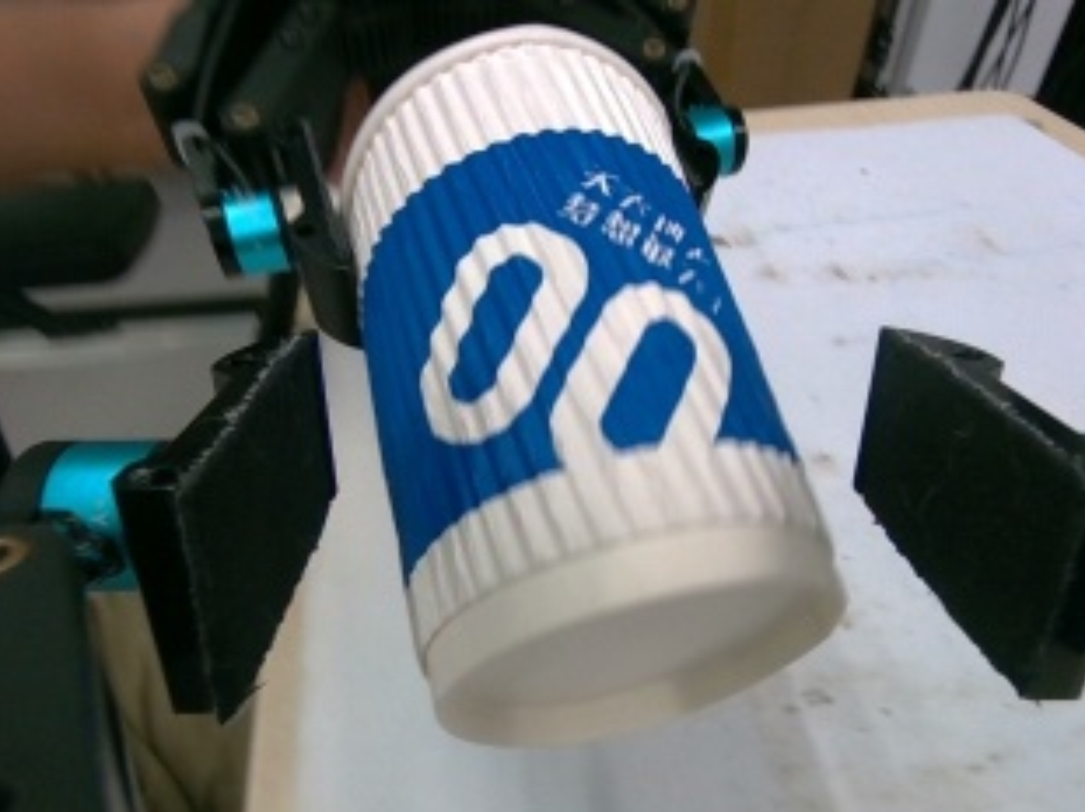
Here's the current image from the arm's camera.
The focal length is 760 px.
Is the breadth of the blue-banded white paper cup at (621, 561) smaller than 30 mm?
Nope.
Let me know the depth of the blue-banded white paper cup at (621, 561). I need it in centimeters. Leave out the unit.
8.4
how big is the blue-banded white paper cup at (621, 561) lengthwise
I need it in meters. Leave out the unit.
0.108
